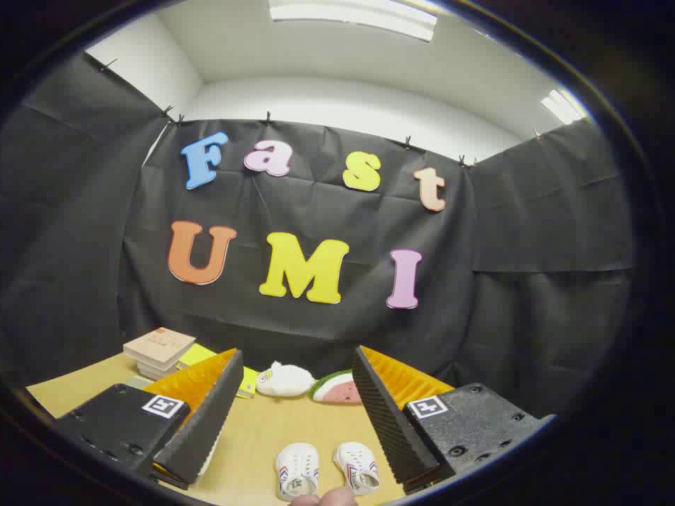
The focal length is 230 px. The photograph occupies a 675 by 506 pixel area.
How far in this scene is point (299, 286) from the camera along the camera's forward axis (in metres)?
0.89

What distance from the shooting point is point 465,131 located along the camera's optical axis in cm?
127.5

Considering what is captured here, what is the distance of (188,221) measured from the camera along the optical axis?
834 mm

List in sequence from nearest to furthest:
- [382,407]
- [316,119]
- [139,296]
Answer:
1. [382,407]
2. [139,296]
3. [316,119]

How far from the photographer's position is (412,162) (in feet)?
3.58

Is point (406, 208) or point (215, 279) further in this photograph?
point (406, 208)

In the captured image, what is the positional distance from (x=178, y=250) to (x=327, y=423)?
3.104 ft

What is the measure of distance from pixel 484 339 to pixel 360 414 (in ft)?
2.27

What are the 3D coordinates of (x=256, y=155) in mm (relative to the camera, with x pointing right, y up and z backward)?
(-365, 536, -930)

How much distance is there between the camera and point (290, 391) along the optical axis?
1.838 ft

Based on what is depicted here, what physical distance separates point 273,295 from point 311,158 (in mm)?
735

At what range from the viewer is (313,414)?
48.4 cm

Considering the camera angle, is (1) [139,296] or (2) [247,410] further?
(1) [139,296]

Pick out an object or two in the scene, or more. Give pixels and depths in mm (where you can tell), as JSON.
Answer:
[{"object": "table", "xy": [266, 436]}, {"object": "white plush toy", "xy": [285, 380], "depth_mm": 570}, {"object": "watermelon-slice toy", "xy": [337, 387], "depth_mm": 576}]

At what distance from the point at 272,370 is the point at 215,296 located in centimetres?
42.7

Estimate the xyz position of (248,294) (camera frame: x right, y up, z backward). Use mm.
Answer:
(-350, -192, -839)

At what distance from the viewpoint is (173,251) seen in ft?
2.62

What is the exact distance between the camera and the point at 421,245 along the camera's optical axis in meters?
1.00
